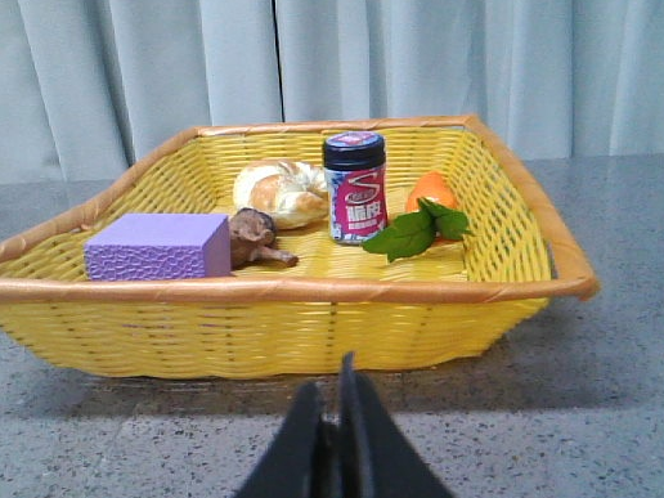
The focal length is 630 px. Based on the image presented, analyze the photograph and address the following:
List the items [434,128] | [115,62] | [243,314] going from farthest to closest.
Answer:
[115,62] → [434,128] → [243,314]

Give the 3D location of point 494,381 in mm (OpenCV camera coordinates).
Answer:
(80, 65, 313)

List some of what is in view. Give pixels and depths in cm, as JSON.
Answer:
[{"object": "purple block", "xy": [157, 245], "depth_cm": 31.1}, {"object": "dark-lidded jar", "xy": [354, 187], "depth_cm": 46.8}, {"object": "bread roll", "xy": [283, 193], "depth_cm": 50.4}, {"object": "yellow basket", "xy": [265, 321], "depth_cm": 27.2}]

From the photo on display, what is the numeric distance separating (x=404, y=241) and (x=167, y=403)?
20.4cm

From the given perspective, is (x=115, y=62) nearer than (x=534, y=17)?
No

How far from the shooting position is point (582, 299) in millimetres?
262

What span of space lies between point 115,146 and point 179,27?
163 mm

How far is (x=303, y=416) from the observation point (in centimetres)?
9.7

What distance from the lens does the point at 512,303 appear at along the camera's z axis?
26.7 centimetres

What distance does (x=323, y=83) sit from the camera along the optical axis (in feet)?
2.442

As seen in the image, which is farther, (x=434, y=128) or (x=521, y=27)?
(x=521, y=27)

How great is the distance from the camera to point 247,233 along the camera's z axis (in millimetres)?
444

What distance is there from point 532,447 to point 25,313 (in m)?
0.225

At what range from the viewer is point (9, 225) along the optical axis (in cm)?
62.2

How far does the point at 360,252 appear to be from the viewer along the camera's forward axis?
0.476 meters

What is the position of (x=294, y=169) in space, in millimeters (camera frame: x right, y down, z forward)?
(-33, -70, 558)

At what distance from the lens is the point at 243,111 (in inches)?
29.72

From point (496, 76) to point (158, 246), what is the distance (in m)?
0.537
